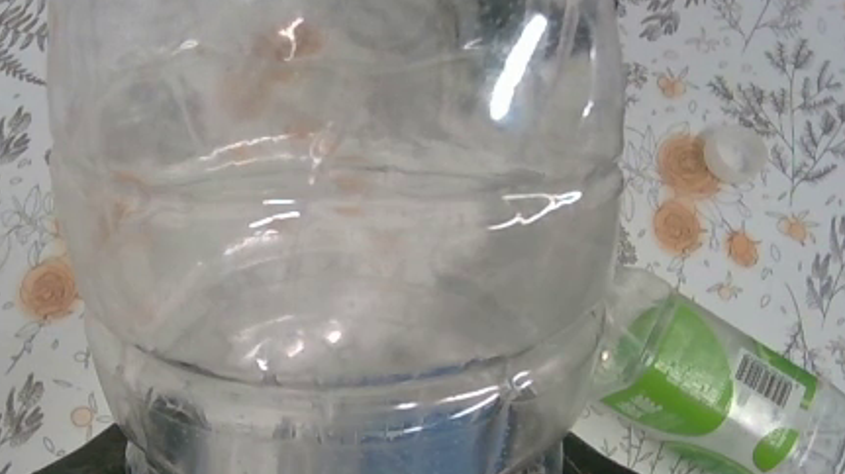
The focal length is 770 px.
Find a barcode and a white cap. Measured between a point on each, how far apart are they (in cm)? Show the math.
Barcode: pixel (757, 375), depth ~ 33.8 cm
White cap: pixel (734, 153), depth ~ 44.3 cm
Difference in the image plane ~ 12.8 cm
Depth difference = 44.3 - 33.8 = 10.5 cm
Total distance = sqrt(difference in the image plane**2 + depth difference**2) = sqrt(12.8**2 + 10.5**2) = 16.6 cm
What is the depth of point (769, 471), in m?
0.338
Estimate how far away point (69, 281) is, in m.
0.372
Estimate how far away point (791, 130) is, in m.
0.454
